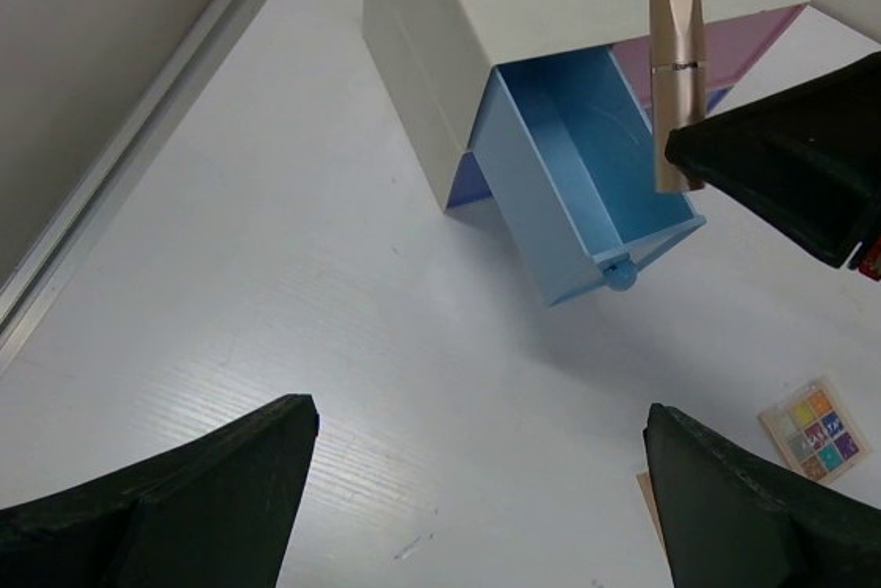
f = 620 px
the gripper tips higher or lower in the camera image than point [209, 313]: Lower.
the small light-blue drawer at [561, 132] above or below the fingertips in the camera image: Above.
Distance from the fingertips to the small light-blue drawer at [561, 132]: 11 inches.
